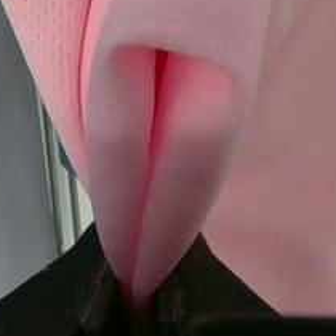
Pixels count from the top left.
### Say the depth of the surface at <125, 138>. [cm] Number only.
10.0

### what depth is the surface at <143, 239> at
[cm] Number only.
10.2

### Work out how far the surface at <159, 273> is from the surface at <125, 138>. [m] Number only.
0.022

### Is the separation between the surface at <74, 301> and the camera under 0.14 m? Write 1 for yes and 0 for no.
1

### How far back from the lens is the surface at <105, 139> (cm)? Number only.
10.1

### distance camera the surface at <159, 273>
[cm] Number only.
9.8

